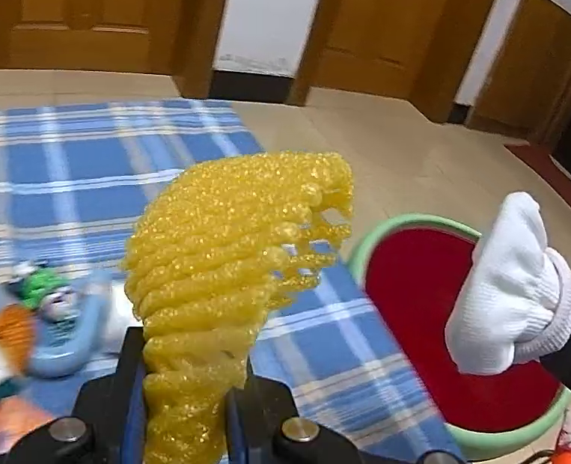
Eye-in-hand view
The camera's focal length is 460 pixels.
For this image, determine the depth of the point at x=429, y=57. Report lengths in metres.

2.266 metres

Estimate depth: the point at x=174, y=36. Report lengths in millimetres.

1709 millimetres

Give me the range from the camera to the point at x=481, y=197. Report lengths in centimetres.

185.5 centimetres

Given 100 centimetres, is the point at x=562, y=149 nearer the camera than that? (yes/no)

no

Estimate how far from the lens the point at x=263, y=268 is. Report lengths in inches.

3.7 inches

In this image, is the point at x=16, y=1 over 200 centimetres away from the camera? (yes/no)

no

